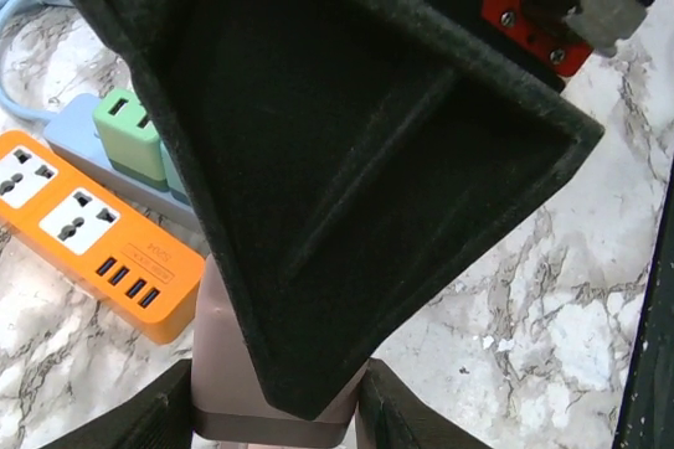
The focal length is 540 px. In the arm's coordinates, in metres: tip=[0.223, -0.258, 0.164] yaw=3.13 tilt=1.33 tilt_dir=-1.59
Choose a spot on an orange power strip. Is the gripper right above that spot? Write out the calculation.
Orange power strip: pixel (117, 253)
Spot straight below the gripper: (276, 371)
Gap right in the picture ≈ -0.087 m
Gap up in the picture ≈ 0.106 m
Picture right, in the arm's axes = (cos(yaw), sin(yaw)) = (cos(3.13), sin(3.13)) = (-1.000, 0.012)
Picture up, in the arm's axes = (-sin(yaw), cos(yaw)) = (-0.012, -1.000)
Move = gap right × picture right + gap up × picture up = -0.087 × (-1.000, 0.012) + 0.106 × (-0.012, -1.000) = (0.086, -0.107) m
New position = tip + move = (0.223, -0.258) + (0.086, -0.107) = (0.309, -0.365) m
Length of the move = √(0.086² + (-0.107)²) = 0.137 m
Lined up (within 0.02 m)? 0.137 ≥ 0.02, so no
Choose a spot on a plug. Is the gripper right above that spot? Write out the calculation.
Plug: pixel (124, 124)
Spot straight below the gripper: (276, 371)
Gap right in the picture ≈ -0.080 m
Gap up in the picture ≈ 0.158 m
Picture right, in the arm's axes = (cos(yaw), sin(yaw)) = (cos(3.13), sin(3.13)) = (-1.000, 0.012)
Picture up, in the arm's axes = (-sin(yaw), cos(yaw)) = (-0.012, -1.000)
Move = gap right × picture right + gap up × picture up = -0.080 × (-1.000, 0.012) + 0.158 × (-0.012, -1.000) = (0.078, -0.159) m
New position = tip + move = (0.223, -0.258) + (0.078, -0.159) = (0.301, -0.417) m
Length of the move = √(0.078² + (-0.159)²) = 0.177 m
Lined up (within 0.02 m)? 0.177 ≥ 0.02, so no
